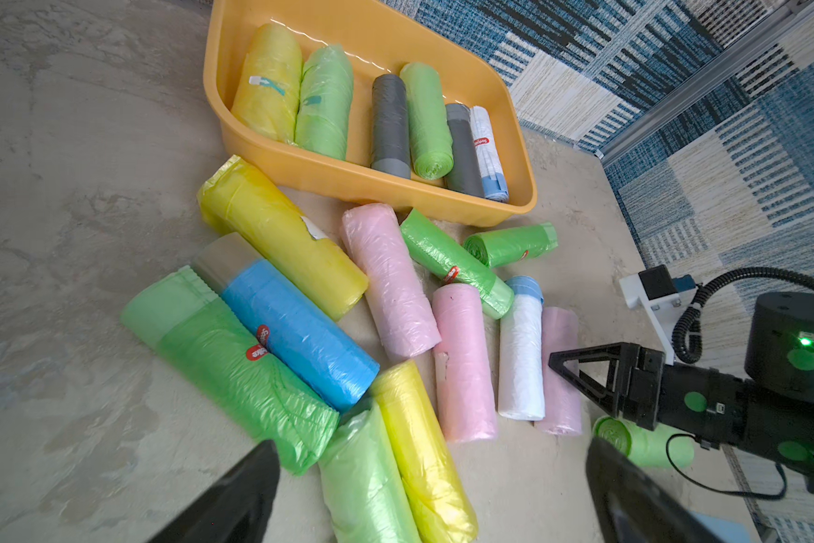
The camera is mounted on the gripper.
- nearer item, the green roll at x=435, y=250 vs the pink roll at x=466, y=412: the pink roll
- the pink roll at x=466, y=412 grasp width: 0.048 m
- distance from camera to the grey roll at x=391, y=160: 0.324 m
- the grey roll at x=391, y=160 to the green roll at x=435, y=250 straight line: 0.098 m
